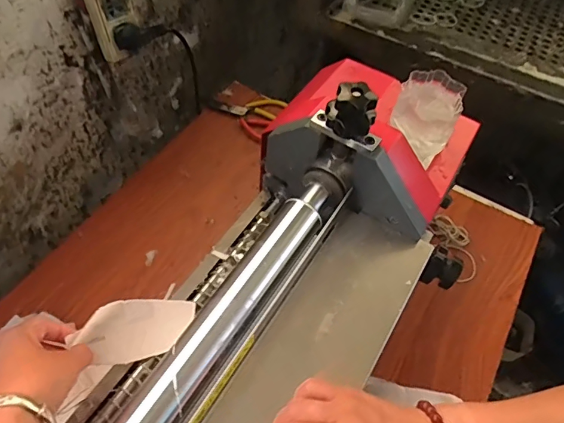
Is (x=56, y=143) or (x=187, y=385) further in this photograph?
(x=56, y=143)

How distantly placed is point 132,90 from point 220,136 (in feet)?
0.600

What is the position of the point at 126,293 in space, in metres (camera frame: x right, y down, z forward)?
(-0.221, 0.115, 0.620)

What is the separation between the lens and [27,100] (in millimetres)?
607

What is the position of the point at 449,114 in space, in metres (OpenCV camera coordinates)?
(0.190, -0.111, 0.509)

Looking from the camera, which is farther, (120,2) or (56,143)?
(56,143)

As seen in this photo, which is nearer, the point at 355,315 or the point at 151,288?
the point at 355,315

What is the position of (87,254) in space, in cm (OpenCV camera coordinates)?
(-28.8, 6.3, 64.5)

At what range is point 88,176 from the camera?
79.1 centimetres

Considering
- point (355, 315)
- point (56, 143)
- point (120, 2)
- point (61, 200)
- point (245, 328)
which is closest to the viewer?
point (245, 328)

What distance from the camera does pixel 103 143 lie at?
0.786m

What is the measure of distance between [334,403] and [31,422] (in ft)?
0.685

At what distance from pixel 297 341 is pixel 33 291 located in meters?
0.412

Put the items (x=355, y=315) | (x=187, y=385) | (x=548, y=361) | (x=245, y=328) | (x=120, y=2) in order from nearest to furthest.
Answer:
(x=187, y=385), (x=245, y=328), (x=355, y=315), (x=120, y=2), (x=548, y=361)

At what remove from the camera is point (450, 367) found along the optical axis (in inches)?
23.30

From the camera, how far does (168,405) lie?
1.092 ft

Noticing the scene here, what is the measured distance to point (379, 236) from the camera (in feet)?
1.591

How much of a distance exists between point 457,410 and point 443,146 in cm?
32.6

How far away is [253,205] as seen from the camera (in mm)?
555

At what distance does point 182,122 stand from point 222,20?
23.5 cm

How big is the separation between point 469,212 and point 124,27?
23.33 inches

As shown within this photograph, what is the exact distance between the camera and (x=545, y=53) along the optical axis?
0.854 m

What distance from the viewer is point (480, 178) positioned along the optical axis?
1.134m
